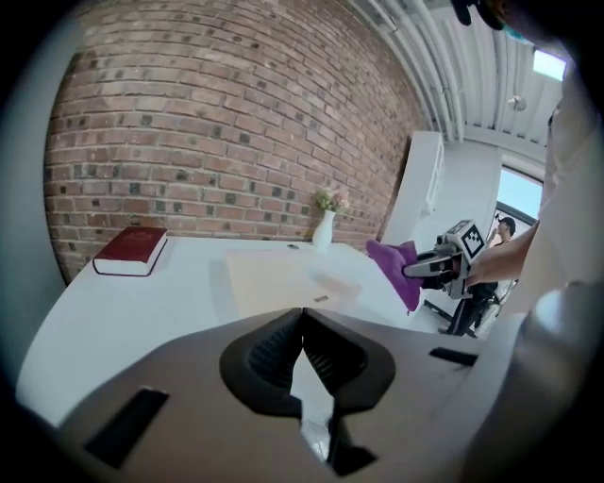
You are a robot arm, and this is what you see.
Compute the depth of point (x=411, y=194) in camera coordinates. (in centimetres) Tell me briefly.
In this image, the depth of point (x=411, y=194) is roughly 110.2 cm.
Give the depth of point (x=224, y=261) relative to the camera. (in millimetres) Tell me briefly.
The range from the camera to point (x=224, y=261) is 422 mm.
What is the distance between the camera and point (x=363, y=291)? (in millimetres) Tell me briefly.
The depth of point (x=363, y=291) is 478 mm.
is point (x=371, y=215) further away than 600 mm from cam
Yes
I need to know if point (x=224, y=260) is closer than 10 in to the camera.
No
